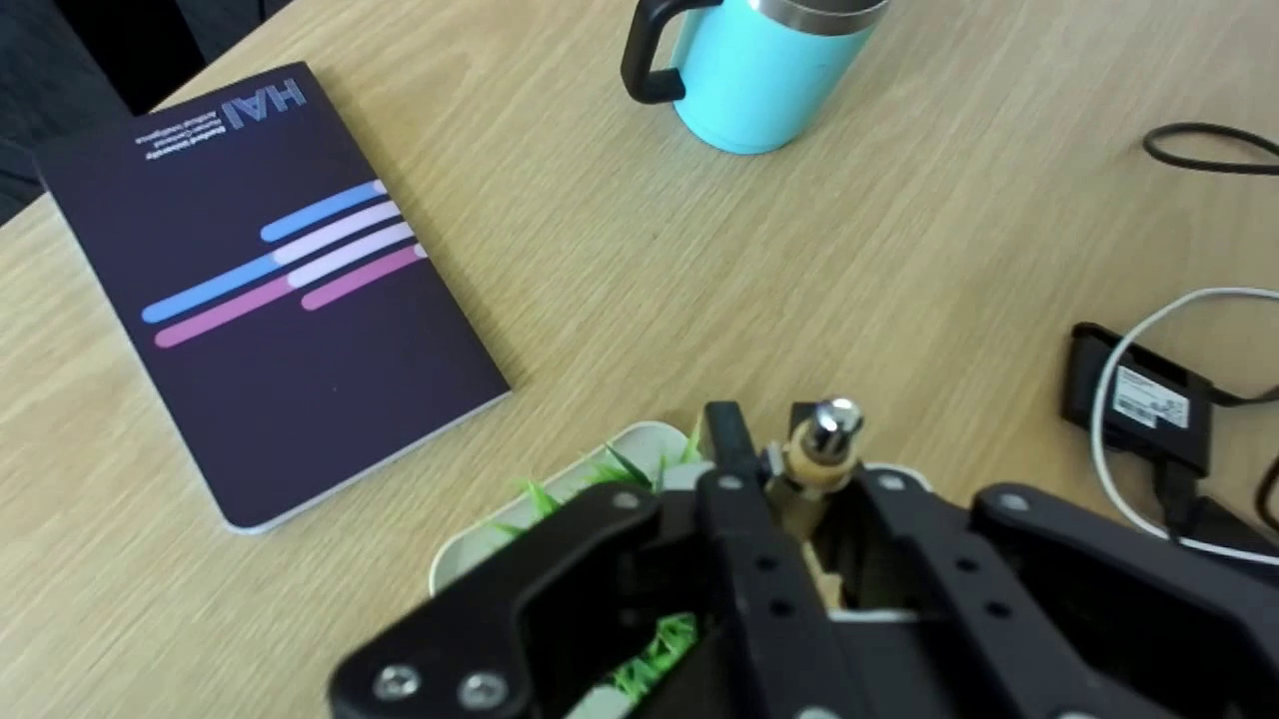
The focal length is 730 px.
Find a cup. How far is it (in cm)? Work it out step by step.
Position in the image: (765, 51)
Edge pixels: (623, 77), (840, 77)
Size in the image = 840 - 623 = 217 px
Actual size ≈ 11.1 cm
Distance = focal length * actual size / size in the image = 730 * 11.1 / 217 = 37.3 cm
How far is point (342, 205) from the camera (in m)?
0.359
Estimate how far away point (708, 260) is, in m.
0.404
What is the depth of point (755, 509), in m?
0.117
